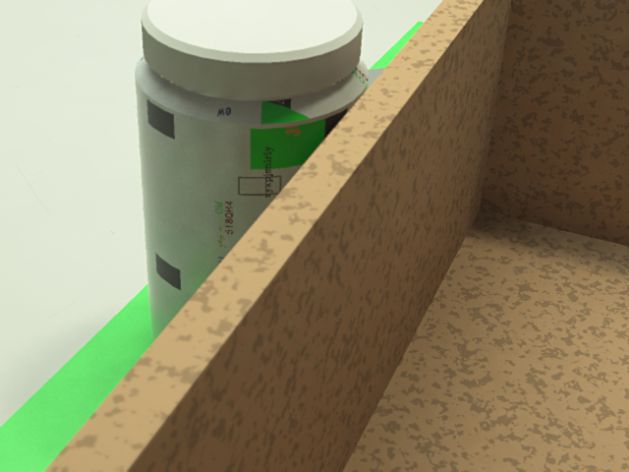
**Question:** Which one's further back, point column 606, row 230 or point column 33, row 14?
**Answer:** point column 33, row 14

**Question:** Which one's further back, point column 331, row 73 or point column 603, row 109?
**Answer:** point column 603, row 109

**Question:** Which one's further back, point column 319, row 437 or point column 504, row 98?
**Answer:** point column 504, row 98

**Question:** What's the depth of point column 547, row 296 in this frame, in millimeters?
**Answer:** 417 millimeters

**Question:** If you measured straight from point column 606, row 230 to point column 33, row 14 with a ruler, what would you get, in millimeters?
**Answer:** 379 millimeters

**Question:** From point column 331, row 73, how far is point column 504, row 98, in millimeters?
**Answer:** 148 millimeters

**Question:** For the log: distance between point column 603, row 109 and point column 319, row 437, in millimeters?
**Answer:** 201 millimeters

